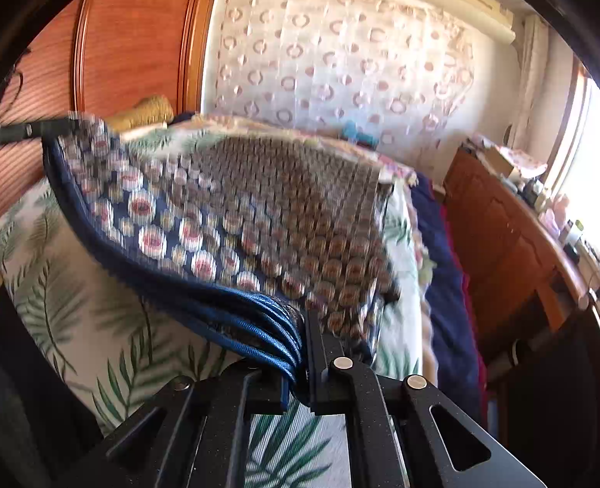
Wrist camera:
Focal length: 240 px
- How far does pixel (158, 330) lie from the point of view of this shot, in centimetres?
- 14.2 cm
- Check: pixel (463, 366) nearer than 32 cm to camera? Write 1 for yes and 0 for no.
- 0
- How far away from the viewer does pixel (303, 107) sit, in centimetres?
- 176.0 cm
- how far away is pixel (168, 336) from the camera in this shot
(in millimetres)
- 141 mm
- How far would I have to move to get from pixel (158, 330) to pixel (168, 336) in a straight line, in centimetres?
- 0.9 cm
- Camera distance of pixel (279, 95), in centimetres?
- 169.9 cm
